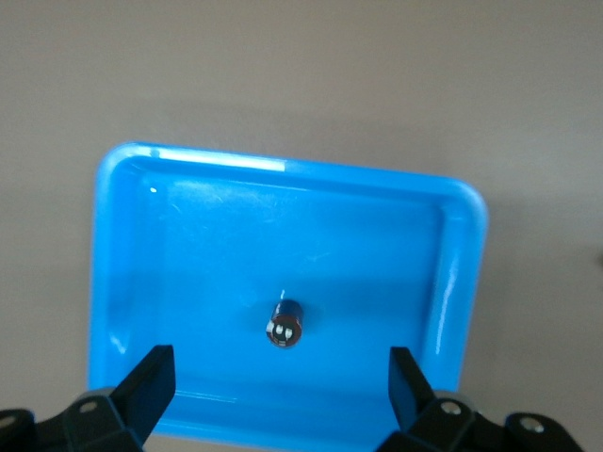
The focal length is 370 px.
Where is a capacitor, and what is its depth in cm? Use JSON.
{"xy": [284, 329], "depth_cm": 30.5}
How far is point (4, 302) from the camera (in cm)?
35.3
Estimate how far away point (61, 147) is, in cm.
33.3
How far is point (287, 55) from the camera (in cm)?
31.9
